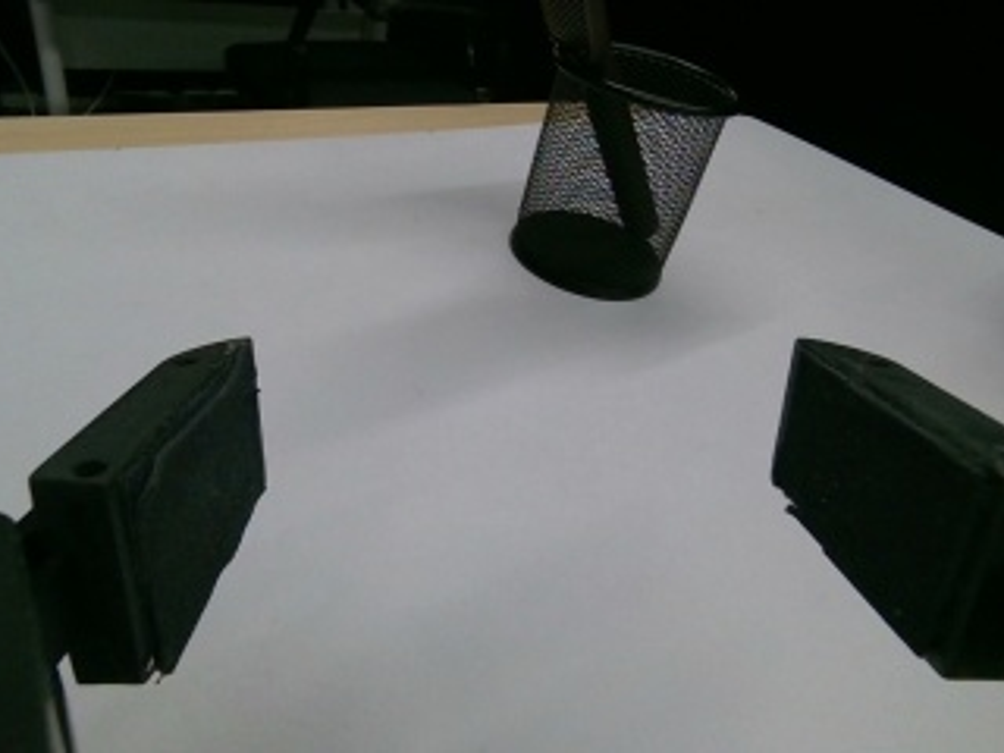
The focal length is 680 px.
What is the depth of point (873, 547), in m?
0.09
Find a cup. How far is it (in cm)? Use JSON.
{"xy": [619, 174], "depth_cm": 30.1}
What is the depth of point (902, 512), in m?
0.08
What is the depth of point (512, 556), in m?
0.21
